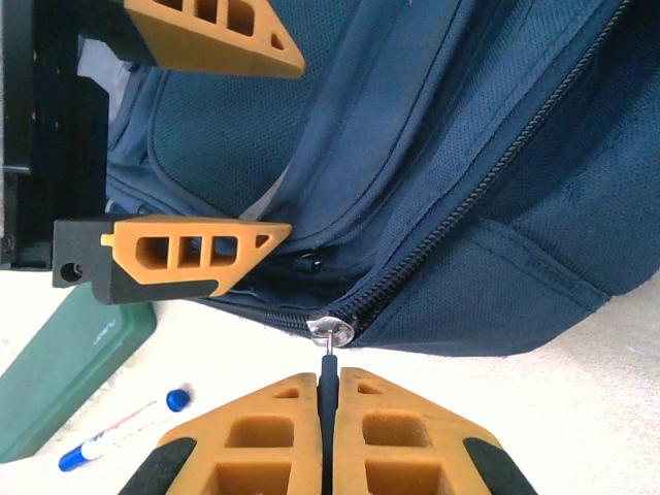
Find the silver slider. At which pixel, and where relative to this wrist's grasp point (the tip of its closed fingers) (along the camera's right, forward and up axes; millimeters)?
[332, 330], offset (1, 11, 12)

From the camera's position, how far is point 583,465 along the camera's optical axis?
142 millimetres

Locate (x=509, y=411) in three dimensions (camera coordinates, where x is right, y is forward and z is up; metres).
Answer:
(0.071, 0.158, -0.065)

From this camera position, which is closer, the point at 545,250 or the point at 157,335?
the point at 545,250

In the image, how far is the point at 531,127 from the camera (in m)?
0.093

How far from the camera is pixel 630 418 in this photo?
0.452 feet

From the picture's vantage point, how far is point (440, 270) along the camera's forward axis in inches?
4.11

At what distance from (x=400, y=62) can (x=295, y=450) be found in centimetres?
12.5

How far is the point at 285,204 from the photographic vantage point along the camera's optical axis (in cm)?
16.2

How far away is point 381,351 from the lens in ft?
0.632

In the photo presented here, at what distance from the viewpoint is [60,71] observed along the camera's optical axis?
12.1 cm

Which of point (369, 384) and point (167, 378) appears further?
point (167, 378)

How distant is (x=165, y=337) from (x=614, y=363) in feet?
0.837

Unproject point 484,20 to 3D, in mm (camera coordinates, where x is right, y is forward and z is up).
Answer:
(48, 124, 69)

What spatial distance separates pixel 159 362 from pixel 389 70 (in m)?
0.240

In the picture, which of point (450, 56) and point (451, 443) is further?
point (450, 56)

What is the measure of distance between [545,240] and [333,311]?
0.184 ft

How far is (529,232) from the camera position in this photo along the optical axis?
10.1 centimetres
